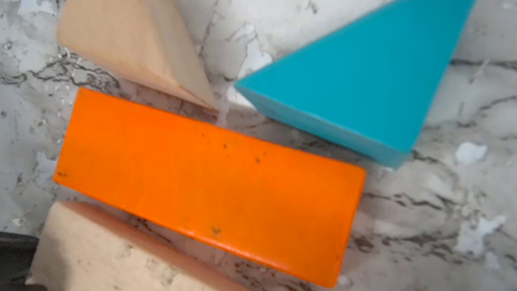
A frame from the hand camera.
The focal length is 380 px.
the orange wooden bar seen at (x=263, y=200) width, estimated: 1.1 in
